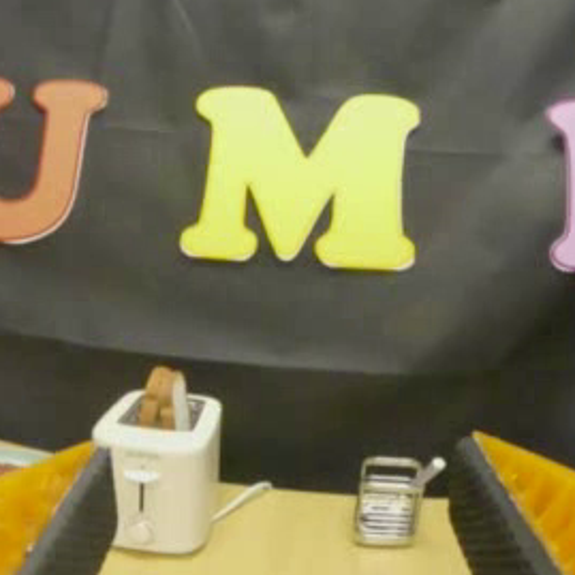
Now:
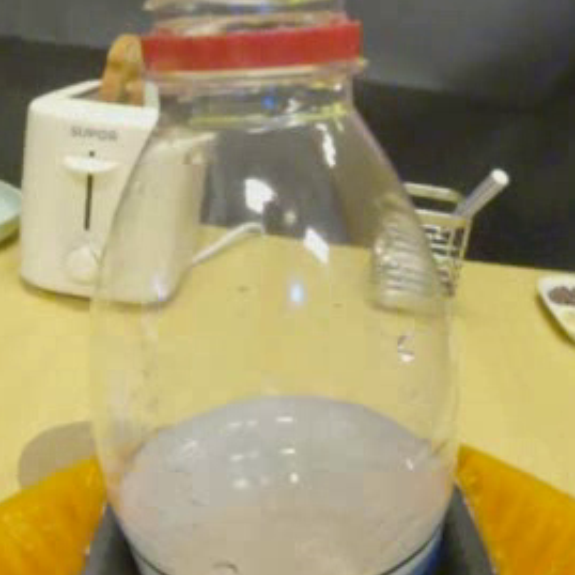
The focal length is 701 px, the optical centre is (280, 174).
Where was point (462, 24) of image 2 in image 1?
[425, 318]
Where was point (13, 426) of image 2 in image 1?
out of view
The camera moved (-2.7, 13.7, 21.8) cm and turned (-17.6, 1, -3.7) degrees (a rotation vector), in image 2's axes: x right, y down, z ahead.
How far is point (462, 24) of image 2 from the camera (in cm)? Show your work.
Match in image 1: (425, 318)
Lens distortion: too large to triangulate
Depth ≈ 77.1 cm
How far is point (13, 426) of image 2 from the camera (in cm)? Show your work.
Match in image 1: out of view, so can't triangulate
Depth ≈ 34.6 cm
